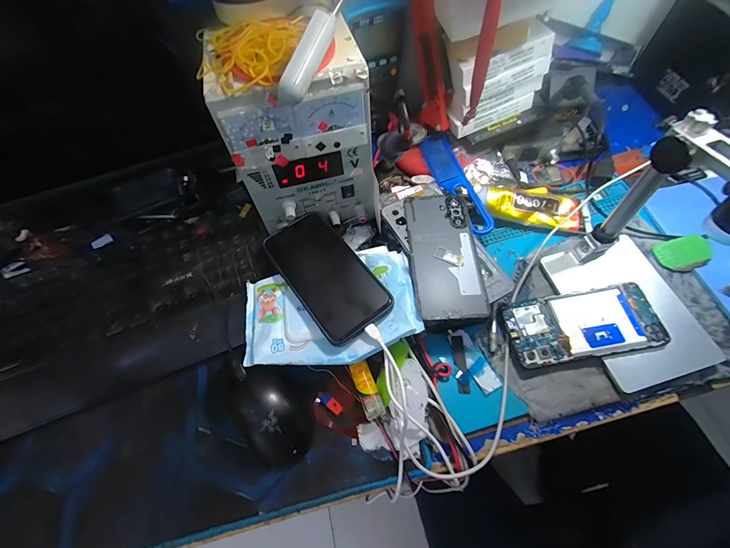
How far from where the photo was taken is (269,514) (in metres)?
0.314

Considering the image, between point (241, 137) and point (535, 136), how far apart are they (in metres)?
0.397

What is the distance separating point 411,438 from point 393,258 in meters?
0.186

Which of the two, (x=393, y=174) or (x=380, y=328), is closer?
(x=380, y=328)

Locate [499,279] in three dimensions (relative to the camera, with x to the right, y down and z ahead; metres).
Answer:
(0.145, 0.005, 0.356)

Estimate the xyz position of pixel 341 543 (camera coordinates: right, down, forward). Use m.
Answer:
(-0.068, 0.782, 0.965)

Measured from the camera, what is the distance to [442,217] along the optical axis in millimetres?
394

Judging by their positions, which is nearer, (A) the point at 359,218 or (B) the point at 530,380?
(B) the point at 530,380

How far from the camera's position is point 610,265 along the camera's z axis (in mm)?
442

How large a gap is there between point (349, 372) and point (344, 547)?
2.974 ft

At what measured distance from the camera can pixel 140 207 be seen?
1.292 feet

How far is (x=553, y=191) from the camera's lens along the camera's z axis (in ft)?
1.515

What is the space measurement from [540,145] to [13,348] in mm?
698

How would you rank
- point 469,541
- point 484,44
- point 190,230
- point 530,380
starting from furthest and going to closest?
point 469,541 > point 190,230 > point 530,380 > point 484,44

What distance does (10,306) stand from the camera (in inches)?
15.06

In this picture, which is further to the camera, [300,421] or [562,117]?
[562,117]

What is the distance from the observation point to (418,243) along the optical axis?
1.235 ft

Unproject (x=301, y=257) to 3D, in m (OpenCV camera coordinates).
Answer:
(-0.074, -0.019, 0.385)

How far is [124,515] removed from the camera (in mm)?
318

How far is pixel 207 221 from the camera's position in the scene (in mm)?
427

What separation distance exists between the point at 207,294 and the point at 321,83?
259mm

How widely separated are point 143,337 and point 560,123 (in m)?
0.627

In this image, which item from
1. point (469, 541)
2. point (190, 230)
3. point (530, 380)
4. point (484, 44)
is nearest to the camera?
point (484, 44)
